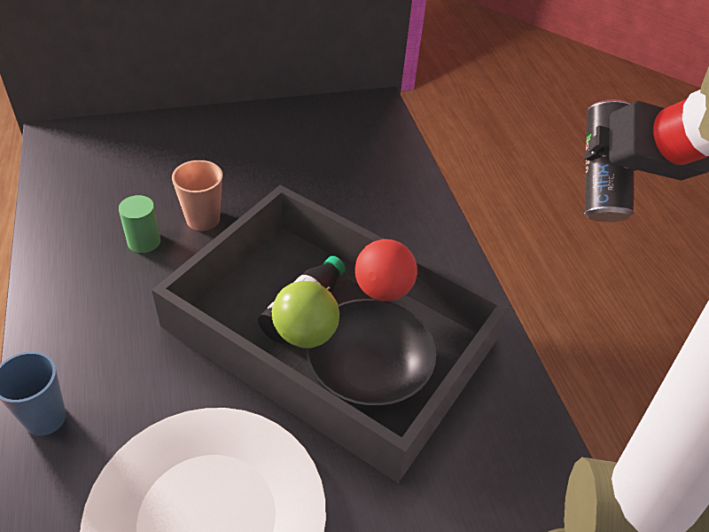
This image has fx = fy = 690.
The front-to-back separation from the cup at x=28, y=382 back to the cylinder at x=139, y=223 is 16.9 centimeters.
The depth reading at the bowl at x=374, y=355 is 91.3 centimeters.
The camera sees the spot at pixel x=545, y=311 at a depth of 211.9 centimeters.
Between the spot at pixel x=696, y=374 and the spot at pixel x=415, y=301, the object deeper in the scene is the spot at pixel x=415, y=301.
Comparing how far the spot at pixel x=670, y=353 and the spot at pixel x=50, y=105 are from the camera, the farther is the spot at pixel x=670, y=353.
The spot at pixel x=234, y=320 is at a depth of 94.4 centimeters.
